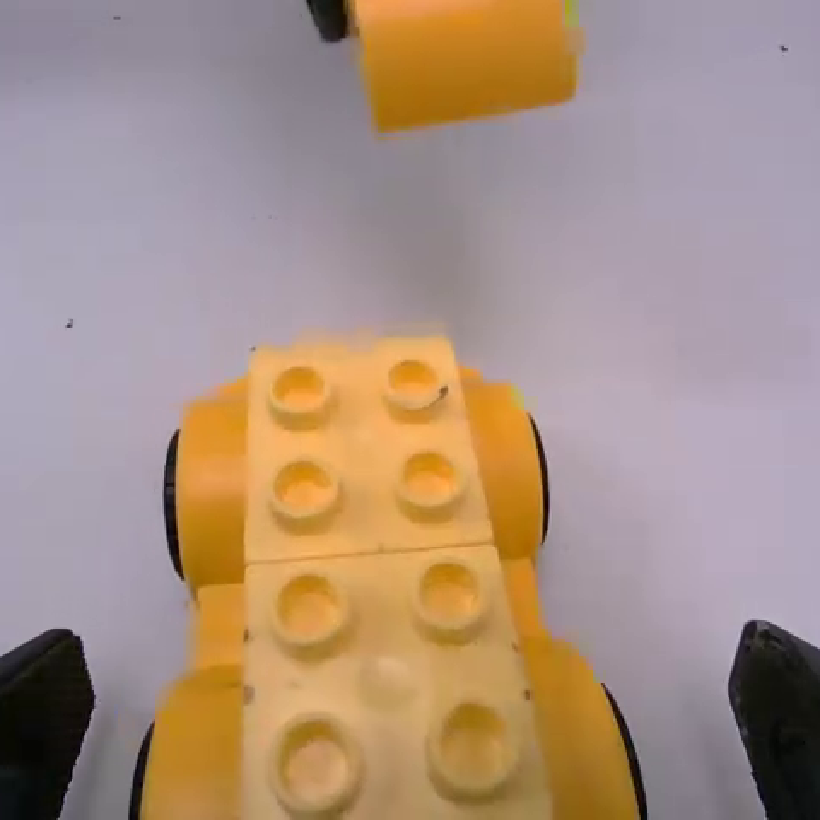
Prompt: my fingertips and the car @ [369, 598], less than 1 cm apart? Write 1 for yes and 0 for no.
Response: 0

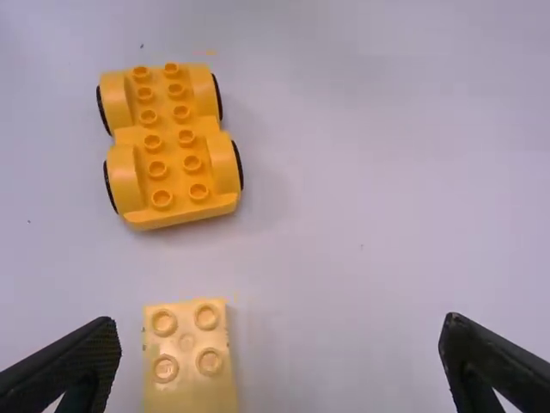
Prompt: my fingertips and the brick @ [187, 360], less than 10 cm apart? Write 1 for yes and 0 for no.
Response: 1

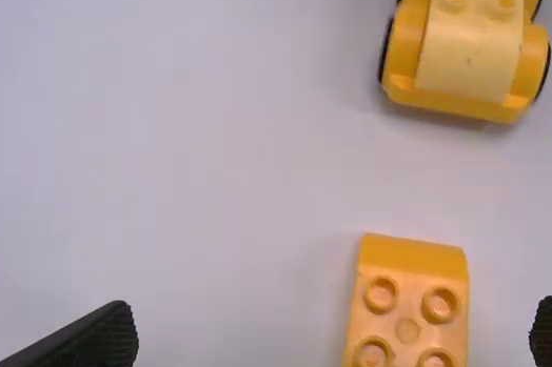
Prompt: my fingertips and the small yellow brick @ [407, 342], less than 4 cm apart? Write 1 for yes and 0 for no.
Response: 1

